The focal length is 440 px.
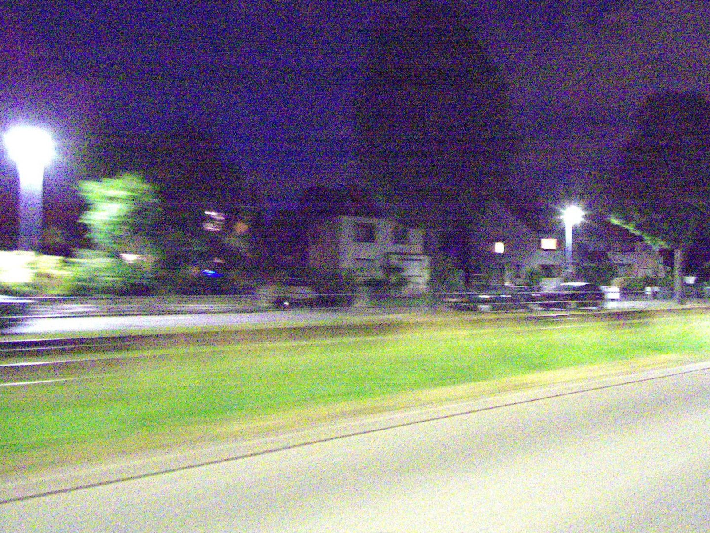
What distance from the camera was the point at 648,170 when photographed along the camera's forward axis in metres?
25.7

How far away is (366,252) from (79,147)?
20.2 meters

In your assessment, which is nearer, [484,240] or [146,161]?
[146,161]

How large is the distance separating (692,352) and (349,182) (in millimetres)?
32978

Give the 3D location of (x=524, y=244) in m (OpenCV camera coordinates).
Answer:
(17.06, -2.14, 42.82)

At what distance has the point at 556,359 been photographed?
6613mm

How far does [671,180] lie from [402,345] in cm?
2658

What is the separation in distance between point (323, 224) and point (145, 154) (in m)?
16.0

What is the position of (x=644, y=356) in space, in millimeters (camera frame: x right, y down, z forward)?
(4949, 1480, 7139)

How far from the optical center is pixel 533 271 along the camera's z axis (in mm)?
39057

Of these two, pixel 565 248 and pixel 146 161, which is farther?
pixel 565 248

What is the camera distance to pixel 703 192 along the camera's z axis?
80.2ft

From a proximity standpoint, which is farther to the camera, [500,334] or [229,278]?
[229,278]

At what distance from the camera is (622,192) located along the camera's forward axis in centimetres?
2709

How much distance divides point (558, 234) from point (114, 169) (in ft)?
129

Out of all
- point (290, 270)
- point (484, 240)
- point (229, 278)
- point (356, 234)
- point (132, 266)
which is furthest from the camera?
point (484, 240)

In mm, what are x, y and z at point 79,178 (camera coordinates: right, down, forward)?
(-12652, -3885, 21139)

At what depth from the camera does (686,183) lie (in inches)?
946

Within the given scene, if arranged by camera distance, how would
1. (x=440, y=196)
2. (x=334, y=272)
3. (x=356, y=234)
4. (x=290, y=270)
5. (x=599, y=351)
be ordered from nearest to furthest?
(x=599, y=351) < (x=440, y=196) < (x=334, y=272) < (x=290, y=270) < (x=356, y=234)

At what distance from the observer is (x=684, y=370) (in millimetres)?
6704

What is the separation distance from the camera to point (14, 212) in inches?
2265

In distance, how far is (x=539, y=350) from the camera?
658cm

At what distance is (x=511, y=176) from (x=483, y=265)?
30187 millimetres
